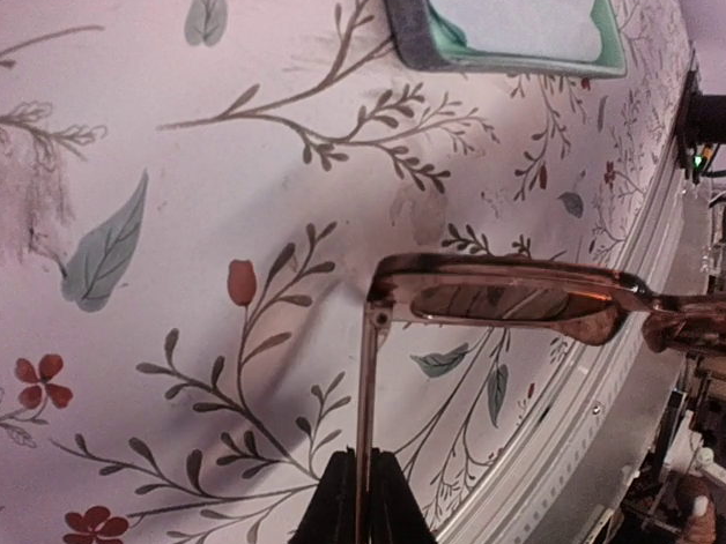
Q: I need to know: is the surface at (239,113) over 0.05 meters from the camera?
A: yes
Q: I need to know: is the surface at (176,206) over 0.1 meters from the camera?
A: no
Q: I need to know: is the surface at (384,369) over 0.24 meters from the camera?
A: no
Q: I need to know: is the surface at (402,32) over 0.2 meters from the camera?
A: no
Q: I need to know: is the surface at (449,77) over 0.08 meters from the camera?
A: yes
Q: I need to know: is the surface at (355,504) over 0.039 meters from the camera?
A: yes
